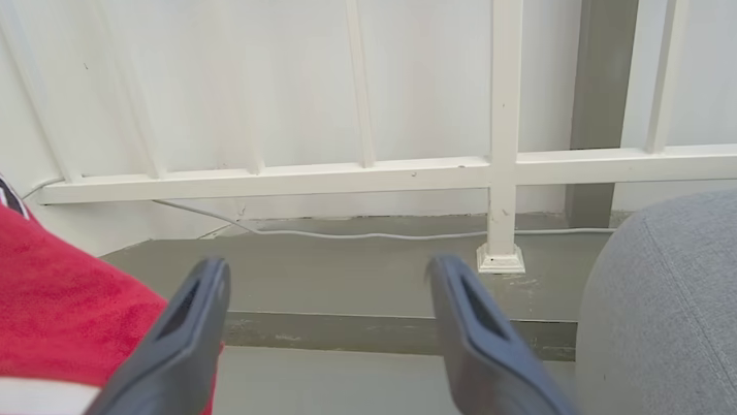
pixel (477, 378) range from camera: 8.4 cm
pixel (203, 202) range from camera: 104.8 cm
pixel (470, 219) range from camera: 99.1 cm
